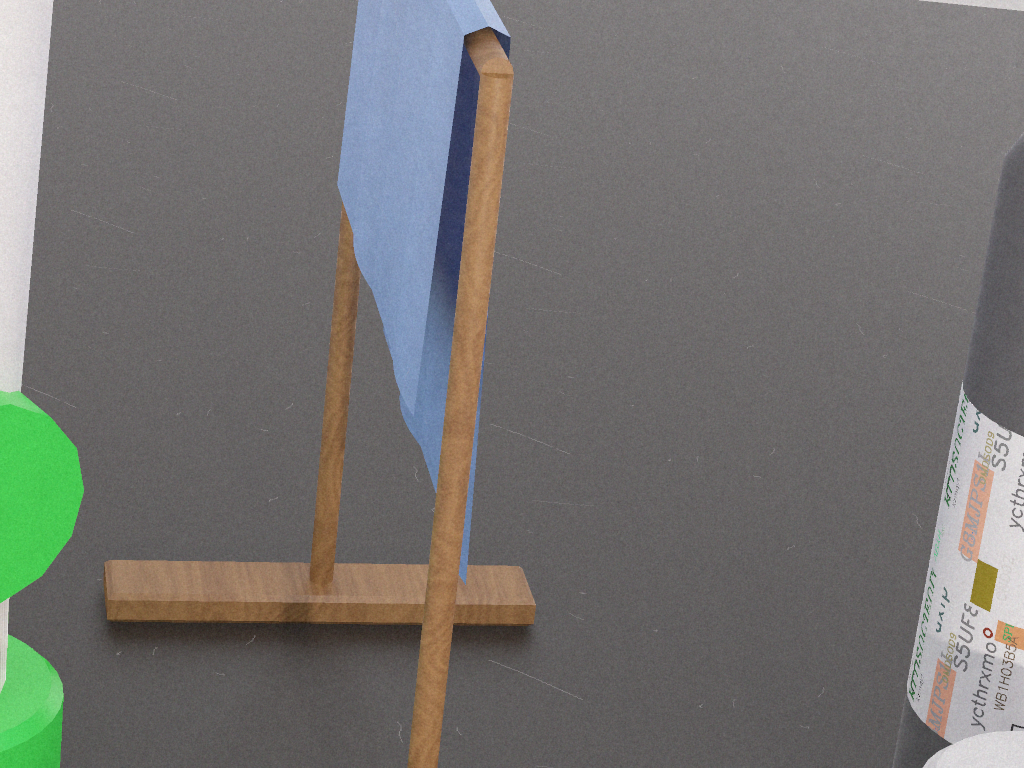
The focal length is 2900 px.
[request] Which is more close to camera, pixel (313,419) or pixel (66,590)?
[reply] Going with pixel (66,590).
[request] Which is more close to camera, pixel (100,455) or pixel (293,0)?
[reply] Going with pixel (100,455).
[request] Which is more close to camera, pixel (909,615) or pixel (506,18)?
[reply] Going with pixel (909,615).
